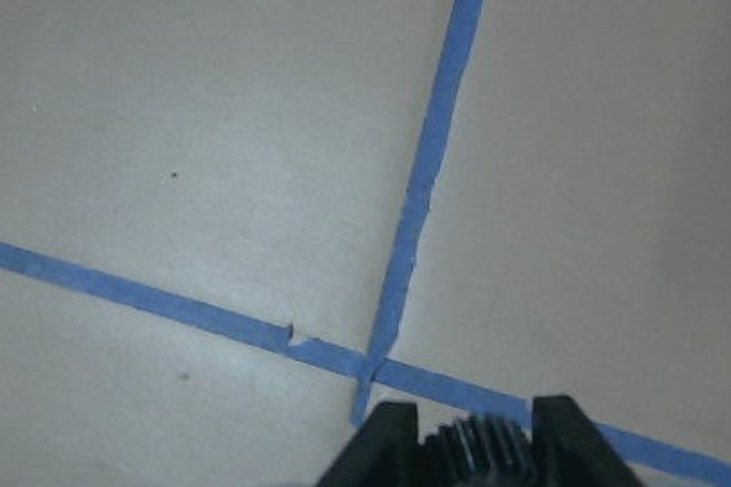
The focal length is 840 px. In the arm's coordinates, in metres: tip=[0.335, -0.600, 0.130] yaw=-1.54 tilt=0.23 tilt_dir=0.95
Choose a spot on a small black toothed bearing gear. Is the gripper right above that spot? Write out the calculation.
Small black toothed bearing gear: pixel (473, 480)
Where the gripper would land: (515, 314)
Gap right in the picture ≈ 0.004 m
Gap up in the picture ≈ 0.004 m
Picture right, in the arm's axes = (cos(yaw), sin(yaw)) = (cos(-1.54), sin(-1.54)) = (0.031, -1.000)
Picture up, in the arm's axes = (-sin(yaw), cos(yaw)) = (1.000, 0.031)
Move = gap right · picture right + gap up · picture up = 0.004 · (0.031, -1.000) + 0.004 · (1.000, 0.031) = (0.004, -0.004) m
Goal = tip + move = (0.335, -0.600) + (0.004, -0.004) = (0.339, -0.604) m
Distance to move = √(0.004² + (-0.004)²) = 0.006 m
Lined up (within 0.02 m)? 0.006 < 0.02, so yes
